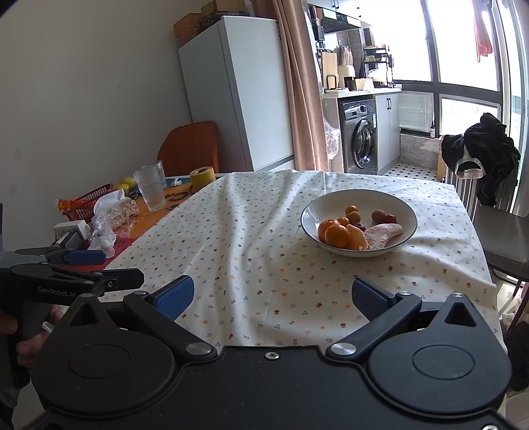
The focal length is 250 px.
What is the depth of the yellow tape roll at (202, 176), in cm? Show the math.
True size ≈ 7.9 cm
Opposite edges: (191, 181), (214, 174)
Apparent size = √((214 - 191)² + (181 - 174)²) = 24 px
Depth = focal length · true size / apparent size = 250 · 7.9 / 24 = 82.3 cm
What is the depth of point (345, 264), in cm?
36.6
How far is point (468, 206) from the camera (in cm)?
103.6
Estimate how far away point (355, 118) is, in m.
1.79
